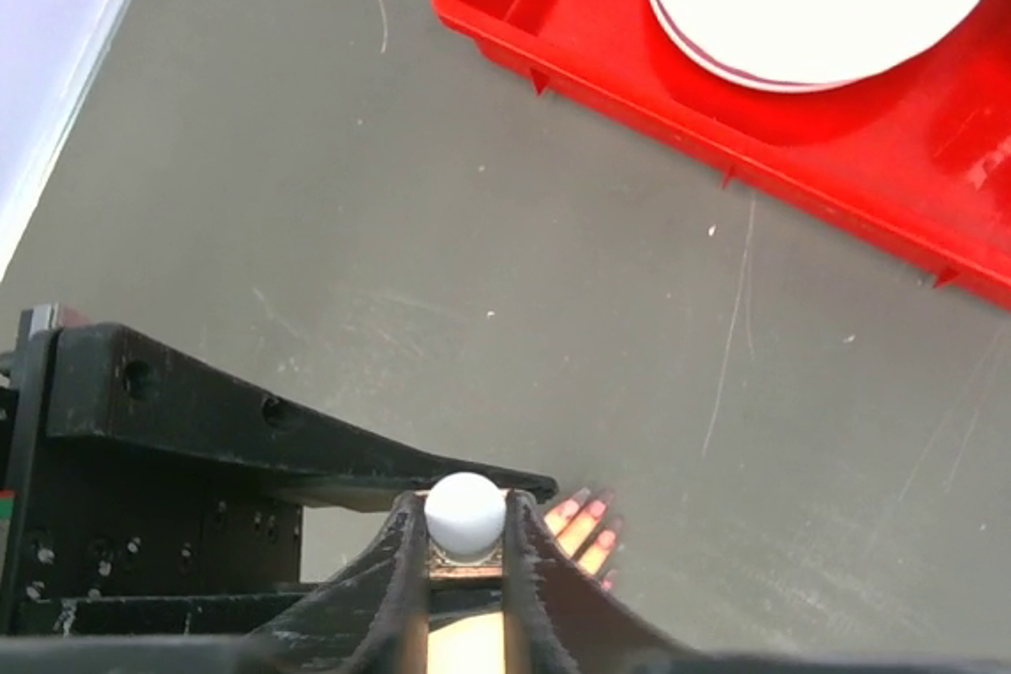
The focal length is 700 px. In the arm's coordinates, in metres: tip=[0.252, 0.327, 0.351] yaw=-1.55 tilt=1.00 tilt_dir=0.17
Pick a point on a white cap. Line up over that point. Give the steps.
White cap: at (465, 510)
Going straight down, the gripper lands at: (470, 504)
Error right in the picture ~ 0.004 m
Error up in the picture ~ -0.001 m
Picture right, in the arm's axes = (cos(yaw), sin(yaw)) = (cos(-1.55), sin(-1.55)) = (0.021, -1.000)
Picture up, in the arm's axes = (-sin(yaw), cos(yaw)) = (1.000, 0.021)
Move = error right * picture right + error up * picture up = 0.004 * (0.021, -1.000) + (-0.001) * (1.000, 0.021) = (-0.001, -0.004) m
Target = tip + move = (0.252, 0.327) + (-0.001, -0.004) = (0.251, 0.323) m
Length of the move = sqrt((-0.001)**2 + (-0.004)**2) = 0.004 m
Lined up before the move (within 0.02 m)? 0.004 < 0.02, so yes
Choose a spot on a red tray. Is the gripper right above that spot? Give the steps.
Red tray: at (925, 158)
Going straight down, the gripper lands at: (470, 504)
Error right in the picture ~ 0.223 m
Error up in the picture ~ 0.216 m
Picture right, in the arm's axes = (cos(yaw), sin(yaw)) = (cos(-1.55), sin(-1.55)) = (0.021, -1.000)
Picture up, in the arm's axes = (-sin(yaw), cos(yaw)) = (1.000, 0.021)
Move = error right * picture right + error up * picture up = 0.223 * (0.021, -1.000) + 0.216 * (1.000, 0.021) = (0.221, -0.218) m
Target = tip + move = (0.252, 0.327) + (0.221, -0.218) = (0.473, 0.109) m
Length of the move = sqrt(0.221**2 + (-0.218)**2) = 0.310 m
Lined up (within 0.02 m)? 0.310 >= 0.02, so no
